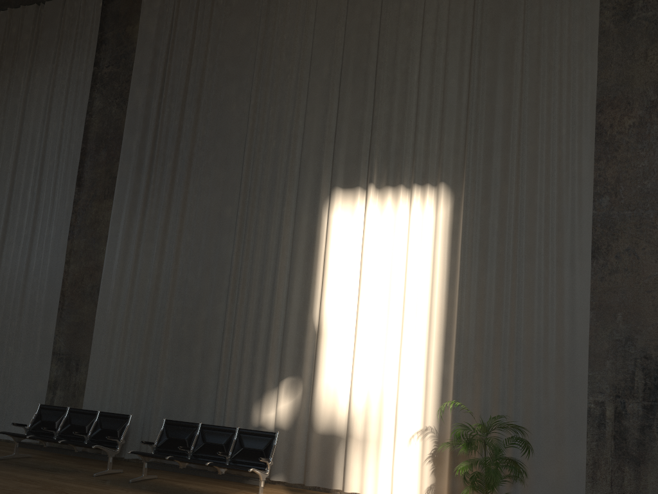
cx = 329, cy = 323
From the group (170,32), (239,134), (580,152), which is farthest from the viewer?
(170,32)

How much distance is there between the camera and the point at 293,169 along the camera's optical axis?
880cm

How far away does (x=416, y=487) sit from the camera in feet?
24.5

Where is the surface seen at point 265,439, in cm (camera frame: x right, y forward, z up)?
(-84, 746, -152)

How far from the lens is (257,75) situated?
9.23 metres

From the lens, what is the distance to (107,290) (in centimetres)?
973

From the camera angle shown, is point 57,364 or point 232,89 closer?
point 232,89

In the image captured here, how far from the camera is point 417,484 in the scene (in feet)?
24.5

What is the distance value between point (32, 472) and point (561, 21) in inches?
369

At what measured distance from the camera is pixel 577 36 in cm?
756

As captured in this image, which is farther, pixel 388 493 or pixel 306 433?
pixel 306 433

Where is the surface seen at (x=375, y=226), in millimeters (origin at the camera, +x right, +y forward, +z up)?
(677, 8211, 1414)

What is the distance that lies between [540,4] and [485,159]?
7.48ft

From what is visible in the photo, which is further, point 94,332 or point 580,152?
point 94,332

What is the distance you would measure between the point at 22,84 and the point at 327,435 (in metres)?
9.35

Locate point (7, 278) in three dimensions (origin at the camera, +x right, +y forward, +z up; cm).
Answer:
(-602, 1058, 85)

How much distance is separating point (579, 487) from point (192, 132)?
792cm

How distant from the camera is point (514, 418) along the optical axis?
7.11m

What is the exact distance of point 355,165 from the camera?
8.42 meters

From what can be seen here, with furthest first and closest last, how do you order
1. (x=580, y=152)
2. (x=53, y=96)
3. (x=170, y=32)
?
(x=53, y=96) > (x=170, y=32) > (x=580, y=152)

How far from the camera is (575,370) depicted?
6976mm

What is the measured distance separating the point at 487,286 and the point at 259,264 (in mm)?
3454

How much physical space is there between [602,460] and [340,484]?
11.0ft
